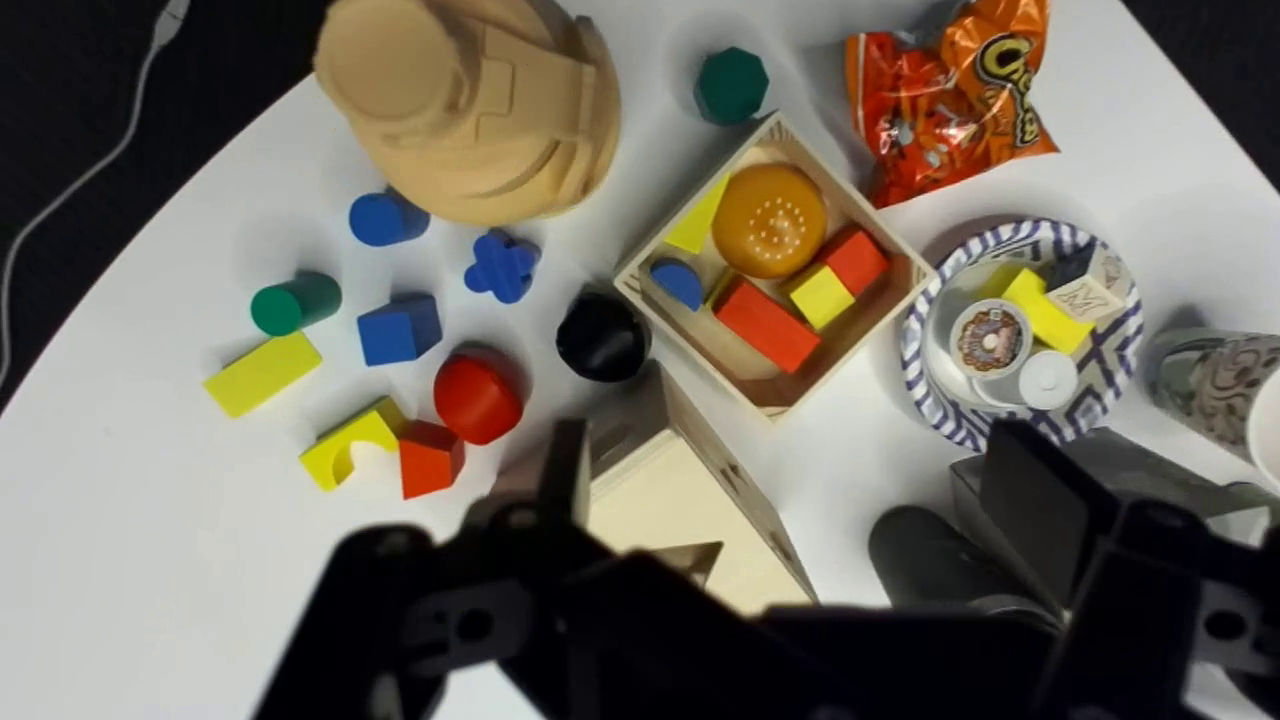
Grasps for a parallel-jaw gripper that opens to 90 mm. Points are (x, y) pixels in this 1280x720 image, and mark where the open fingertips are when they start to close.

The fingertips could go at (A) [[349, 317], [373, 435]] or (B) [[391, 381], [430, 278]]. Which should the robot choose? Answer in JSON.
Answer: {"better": "B", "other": "slips"}

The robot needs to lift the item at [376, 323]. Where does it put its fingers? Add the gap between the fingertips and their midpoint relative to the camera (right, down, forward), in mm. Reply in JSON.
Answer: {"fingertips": [[391, 287], [416, 368]], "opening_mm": 52, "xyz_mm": [-148, -21, 449]}

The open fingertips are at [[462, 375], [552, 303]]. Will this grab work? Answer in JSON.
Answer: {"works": false, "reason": "finger_hits_object"}

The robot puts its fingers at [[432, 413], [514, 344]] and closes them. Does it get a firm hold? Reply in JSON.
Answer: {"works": true}

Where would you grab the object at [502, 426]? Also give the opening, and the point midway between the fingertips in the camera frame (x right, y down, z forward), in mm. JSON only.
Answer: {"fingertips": [[422, 385], [547, 390]], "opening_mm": 80, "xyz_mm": [-104, 16, 473]}

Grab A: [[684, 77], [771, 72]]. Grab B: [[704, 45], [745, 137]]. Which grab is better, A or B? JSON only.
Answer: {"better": "A", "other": "blocked"}

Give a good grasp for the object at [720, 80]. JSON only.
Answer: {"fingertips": [[664, 110], [789, 65]]}

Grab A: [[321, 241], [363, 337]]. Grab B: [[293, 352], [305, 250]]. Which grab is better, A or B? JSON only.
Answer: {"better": "B", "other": "slips"}

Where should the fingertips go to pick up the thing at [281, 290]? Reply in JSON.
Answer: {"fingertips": [[284, 264], [317, 340]]}

